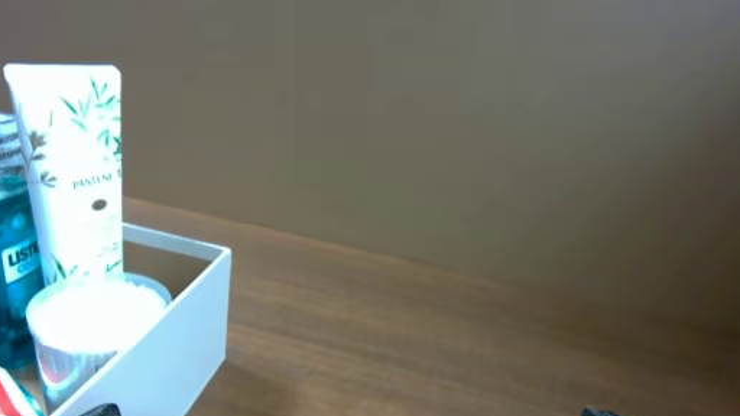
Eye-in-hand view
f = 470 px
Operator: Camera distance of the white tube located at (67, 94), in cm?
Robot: It's roughly 27.5 cm from the lens.
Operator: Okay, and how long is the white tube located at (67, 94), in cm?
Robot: Around 13.2 cm long.
